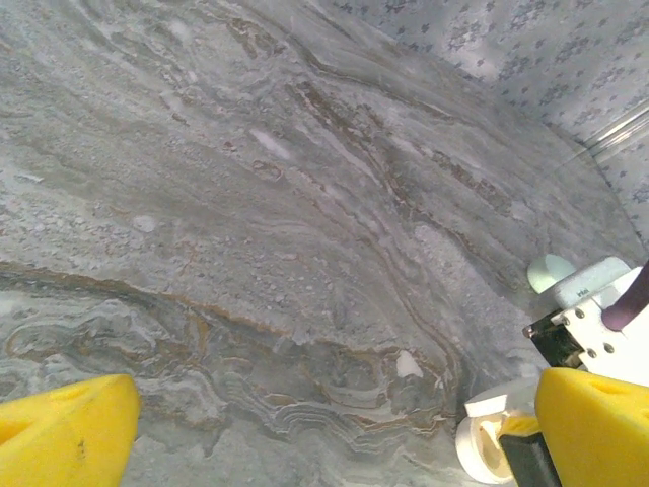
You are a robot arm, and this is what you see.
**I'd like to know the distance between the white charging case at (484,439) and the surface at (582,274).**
13 cm

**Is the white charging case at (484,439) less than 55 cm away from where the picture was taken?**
yes

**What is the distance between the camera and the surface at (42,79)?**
21 cm

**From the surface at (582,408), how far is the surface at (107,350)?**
17 cm

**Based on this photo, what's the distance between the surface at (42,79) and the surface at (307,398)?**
22 cm

